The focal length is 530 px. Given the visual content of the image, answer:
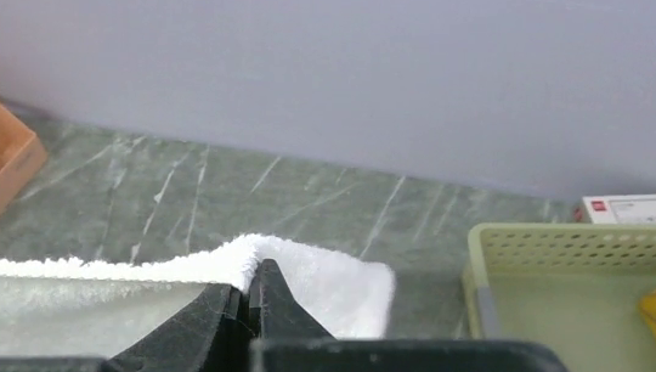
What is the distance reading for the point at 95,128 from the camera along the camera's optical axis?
0.66m

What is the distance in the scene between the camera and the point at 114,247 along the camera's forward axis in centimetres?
55.8

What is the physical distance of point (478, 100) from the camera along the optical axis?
1.770ft

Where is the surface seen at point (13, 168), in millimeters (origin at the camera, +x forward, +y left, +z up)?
(582, 368, 21)

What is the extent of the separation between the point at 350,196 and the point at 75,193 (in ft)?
1.07

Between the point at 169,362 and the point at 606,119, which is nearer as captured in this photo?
the point at 169,362

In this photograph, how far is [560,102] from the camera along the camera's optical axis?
0.53m

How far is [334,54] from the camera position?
523mm

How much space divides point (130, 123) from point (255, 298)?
61.2 cm

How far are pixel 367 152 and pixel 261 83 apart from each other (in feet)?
0.48

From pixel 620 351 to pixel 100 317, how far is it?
1.657ft

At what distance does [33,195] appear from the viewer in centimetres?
59.6

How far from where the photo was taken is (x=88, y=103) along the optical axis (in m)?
0.65

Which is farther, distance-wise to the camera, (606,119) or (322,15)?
(606,119)

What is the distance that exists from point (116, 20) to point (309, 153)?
0.26 metres

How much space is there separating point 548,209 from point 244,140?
0.36 metres

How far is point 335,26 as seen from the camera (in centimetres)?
50.0

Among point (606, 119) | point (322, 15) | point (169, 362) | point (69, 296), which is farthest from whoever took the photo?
point (606, 119)

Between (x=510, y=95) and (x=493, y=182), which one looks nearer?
(x=510, y=95)

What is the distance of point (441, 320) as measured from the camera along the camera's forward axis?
0.53 m

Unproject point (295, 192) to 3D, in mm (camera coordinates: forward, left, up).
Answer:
(613, 39, -8)

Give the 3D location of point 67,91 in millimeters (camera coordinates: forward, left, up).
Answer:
(637, 329, 119)

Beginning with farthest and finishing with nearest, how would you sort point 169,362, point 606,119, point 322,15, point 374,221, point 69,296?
point 374,221 → point 606,119 → point 322,15 → point 69,296 → point 169,362
